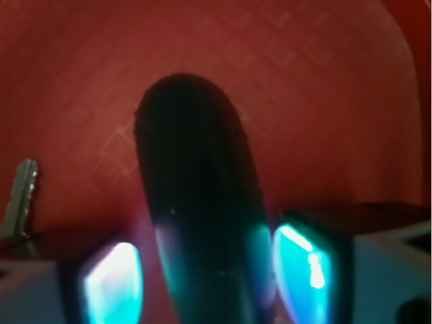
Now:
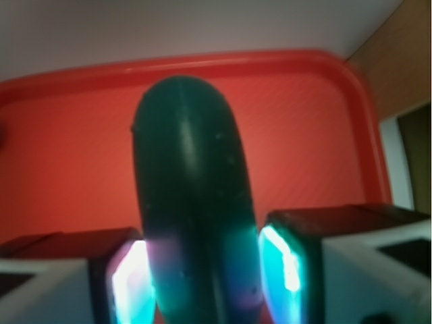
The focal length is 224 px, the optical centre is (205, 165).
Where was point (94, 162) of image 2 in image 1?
out of view
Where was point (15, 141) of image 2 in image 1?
out of view
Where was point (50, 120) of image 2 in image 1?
out of view
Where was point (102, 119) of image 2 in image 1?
out of view
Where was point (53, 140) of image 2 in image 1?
out of view
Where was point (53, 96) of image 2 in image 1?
out of view
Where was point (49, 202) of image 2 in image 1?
out of view
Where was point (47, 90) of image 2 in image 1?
out of view
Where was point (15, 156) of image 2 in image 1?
out of view
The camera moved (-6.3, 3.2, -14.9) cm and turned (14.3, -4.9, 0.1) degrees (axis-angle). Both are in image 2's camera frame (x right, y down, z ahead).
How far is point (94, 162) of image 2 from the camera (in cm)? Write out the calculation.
In image 1: out of view, so can't triangulate
Depth by eye ≈ 21.6 cm
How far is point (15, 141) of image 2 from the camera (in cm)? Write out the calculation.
In image 1: out of view, so can't triangulate
Depth by eye ≈ 21.8 cm
